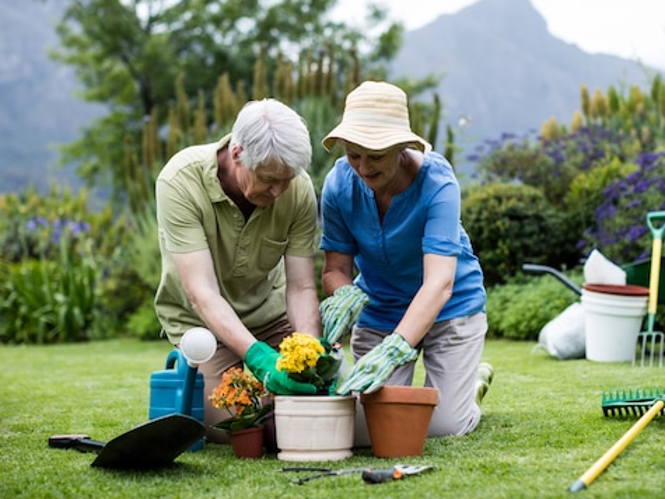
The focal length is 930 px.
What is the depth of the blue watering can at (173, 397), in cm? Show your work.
Opposite edges: (173, 348), (195, 451)
Real span ~ 38.2 cm
Span in the image = sqrt((195 - 173)**2 + (451 - 348)**2) = 105 px
Distance = focal length * real span / span in the image = 930 * 38.2 / 105 = 338.3 cm
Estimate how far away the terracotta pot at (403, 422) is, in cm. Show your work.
Opposite edges: (360, 400), (438, 400)
Real span ~ 25.6 cm
Span in the image = 438 - 360 = 78 px
Distance = focal length * real span / span in the image = 930 * 25.6 / 78 = 305.2 cm
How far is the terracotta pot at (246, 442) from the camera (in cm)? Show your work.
Opposite edges: (229, 438), (263, 438)
Real span ~ 11.8 cm
Span in the image = 263 - 229 = 34 px
Distance = focal length * real span / span in the image = 930 * 11.8 / 34 = 322.8 cm
